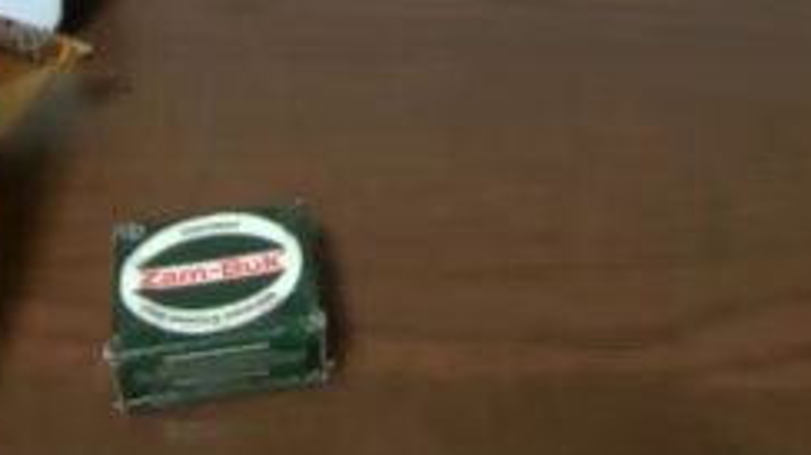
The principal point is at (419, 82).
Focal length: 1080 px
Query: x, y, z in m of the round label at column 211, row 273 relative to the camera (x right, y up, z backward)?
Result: (-0.063, -0.058, -0.326)
